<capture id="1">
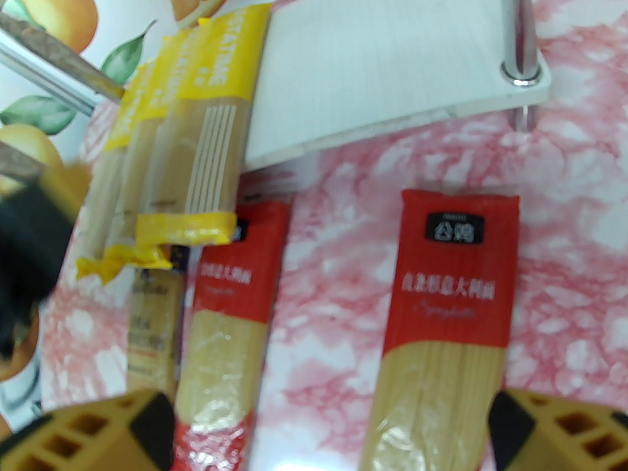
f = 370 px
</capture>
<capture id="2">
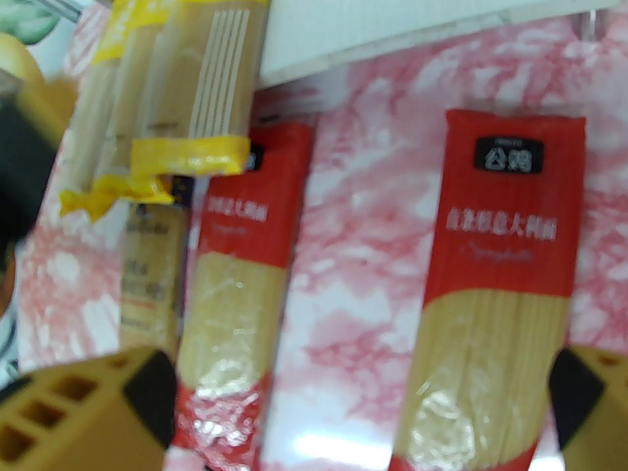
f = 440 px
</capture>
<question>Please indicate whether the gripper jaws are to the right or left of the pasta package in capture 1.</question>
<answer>left</answer>
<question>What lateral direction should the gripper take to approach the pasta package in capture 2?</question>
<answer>right</answer>
